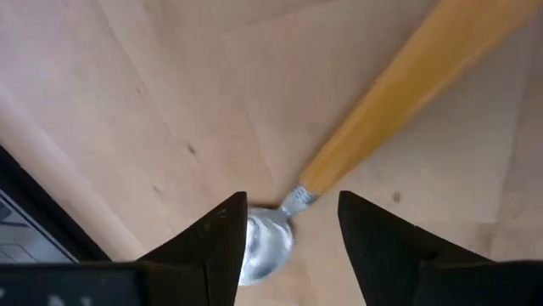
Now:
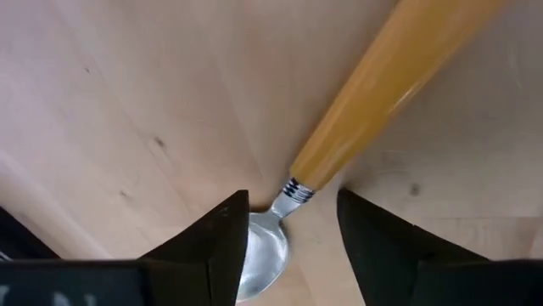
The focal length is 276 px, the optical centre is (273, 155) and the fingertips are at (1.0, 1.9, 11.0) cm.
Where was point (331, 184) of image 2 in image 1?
[333, 190]
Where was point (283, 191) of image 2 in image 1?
[292, 193]
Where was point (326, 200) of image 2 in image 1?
[327, 203]
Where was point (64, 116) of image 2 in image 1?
[114, 126]
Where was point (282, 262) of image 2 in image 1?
[287, 253]
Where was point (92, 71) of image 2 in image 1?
[142, 92]
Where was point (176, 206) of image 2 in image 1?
[200, 201]
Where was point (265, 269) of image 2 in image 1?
[272, 258]
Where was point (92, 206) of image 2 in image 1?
[128, 199]
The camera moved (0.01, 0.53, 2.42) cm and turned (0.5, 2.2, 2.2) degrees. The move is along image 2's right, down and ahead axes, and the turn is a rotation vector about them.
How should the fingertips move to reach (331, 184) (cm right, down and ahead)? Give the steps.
Same point in image 1: (333, 190)
Lens distortion: small
With the camera's turn undone = (333, 190) rotated by (-0.5, -2.2, -2.2) degrees = (323, 190)
Shift in x = 323 - 331 = -8 px, too small to triangulate
Depth by eye ≈ 10.1 cm
Right of the camera = (x - centre x) · depth / focal length = (331 - 273) · 10.1 / 276 = 2.1 cm
Down from the camera = (y - centre y) · depth / focal length = (184 - 155) · 10.1 / 276 = 1.1 cm
From the fingertips = (right, down, depth) - fingertips = (2.1, 1.1, 10.1) - (1.0, 1.9, 11.0) = (1.1, -0.8, -0.9) cm
Would closing now pinch that exact spot? maybe
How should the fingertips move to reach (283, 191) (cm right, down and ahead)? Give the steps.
Same point in image 1: (292, 193)
Lens distortion: small
With the camera's turn undone = (292, 193) rotated by (-0.5, -2.2, -2.2) degrees = (283, 195)
Shift in y = 195 - 191 = 4 px, too small to triangulate
Depth by eye ≈ 10.5 cm
Right of the camera = (x - centre x) · depth / focal length = (283 - 273) · 10.5 / 276 = 0.4 cm
Down from the camera = (y - centre y) · depth / focal length = (191 - 155) · 10.5 / 276 = 1.4 cm
From the fingertips = (right, down, depth) - fingertips = (0.4, 1.4, 10.5) - (1.0, 1.9, 11.0) = (-0.6, -0.5, -0.5) cm
Would closing now pinch that exact spot? yes
